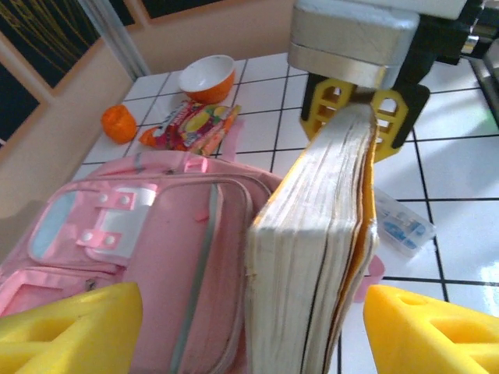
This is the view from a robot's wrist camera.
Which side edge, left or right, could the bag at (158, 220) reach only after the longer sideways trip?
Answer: Right
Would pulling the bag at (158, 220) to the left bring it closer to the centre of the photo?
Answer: No
